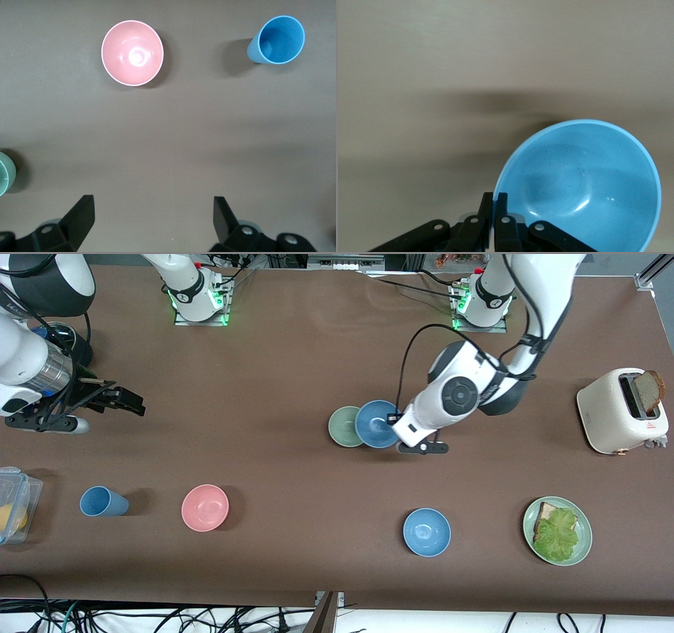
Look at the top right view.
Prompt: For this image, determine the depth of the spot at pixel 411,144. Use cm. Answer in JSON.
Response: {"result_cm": 27.9}

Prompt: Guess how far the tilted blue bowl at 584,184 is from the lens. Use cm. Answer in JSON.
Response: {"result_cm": 18.1}

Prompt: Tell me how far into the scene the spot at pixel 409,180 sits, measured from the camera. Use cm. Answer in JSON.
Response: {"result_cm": 29.5}

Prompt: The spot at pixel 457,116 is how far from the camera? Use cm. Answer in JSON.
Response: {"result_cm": 27.5}

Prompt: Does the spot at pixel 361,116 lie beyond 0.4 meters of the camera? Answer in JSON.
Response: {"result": false}

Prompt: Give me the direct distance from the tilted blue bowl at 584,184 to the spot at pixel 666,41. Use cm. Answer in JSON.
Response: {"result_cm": 24.6}

